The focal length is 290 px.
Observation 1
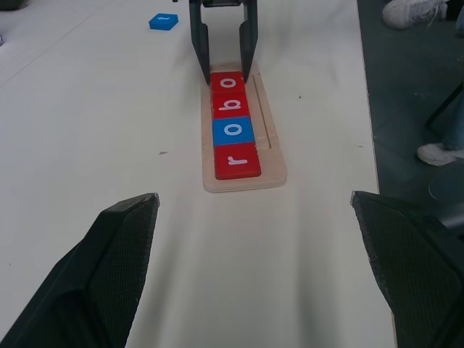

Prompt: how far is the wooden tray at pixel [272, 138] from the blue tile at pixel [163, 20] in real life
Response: 25.6 cm

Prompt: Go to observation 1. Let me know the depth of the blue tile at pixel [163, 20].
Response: 37.2 cm

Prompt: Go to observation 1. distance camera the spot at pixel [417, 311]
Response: 6.9 cm

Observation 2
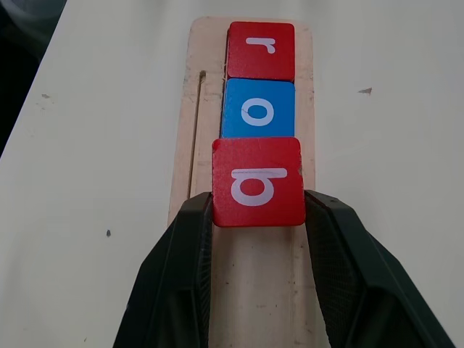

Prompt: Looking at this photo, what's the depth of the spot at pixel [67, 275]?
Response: 12.3 cm

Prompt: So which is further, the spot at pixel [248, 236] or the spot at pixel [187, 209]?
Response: The spot at pixel [248, 236]

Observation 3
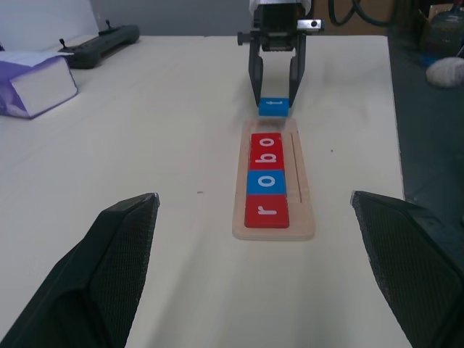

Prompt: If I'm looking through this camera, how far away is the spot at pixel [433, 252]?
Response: 6.2 cm

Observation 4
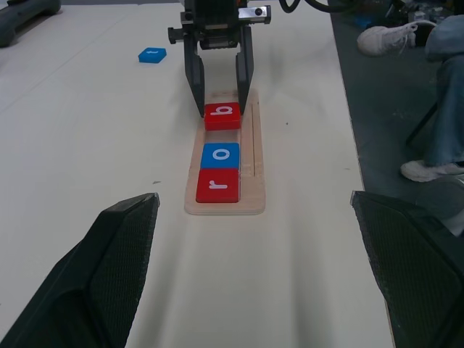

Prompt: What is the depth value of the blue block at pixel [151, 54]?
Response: 39.1 cm

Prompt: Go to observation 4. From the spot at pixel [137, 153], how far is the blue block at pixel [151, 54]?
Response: 19.8 cm

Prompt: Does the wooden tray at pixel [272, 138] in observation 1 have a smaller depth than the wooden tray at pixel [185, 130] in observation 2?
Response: No

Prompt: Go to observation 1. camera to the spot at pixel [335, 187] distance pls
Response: 19.7 cm

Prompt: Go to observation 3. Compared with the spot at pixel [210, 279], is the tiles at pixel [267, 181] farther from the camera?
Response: Yes

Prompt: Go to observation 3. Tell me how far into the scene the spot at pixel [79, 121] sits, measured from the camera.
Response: 37.6 cm

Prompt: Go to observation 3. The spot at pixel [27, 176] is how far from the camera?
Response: 29.1 cm

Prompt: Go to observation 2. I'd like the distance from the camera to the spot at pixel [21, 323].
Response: 11.8 cm

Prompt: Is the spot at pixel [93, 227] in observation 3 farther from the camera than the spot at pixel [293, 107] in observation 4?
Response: No

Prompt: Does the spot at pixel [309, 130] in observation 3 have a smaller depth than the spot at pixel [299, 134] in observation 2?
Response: No

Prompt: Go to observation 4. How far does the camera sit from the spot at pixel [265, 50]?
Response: 39.4 cm

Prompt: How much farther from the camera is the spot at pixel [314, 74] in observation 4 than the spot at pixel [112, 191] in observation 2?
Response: 20.7 cm

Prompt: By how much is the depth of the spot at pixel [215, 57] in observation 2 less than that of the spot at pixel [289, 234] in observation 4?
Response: 4.8 cm

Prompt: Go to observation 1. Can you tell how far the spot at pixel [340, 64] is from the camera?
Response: 29.3 cm

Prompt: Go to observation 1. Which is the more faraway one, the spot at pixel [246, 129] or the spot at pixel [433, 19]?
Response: The spot at pixel [433, 19]

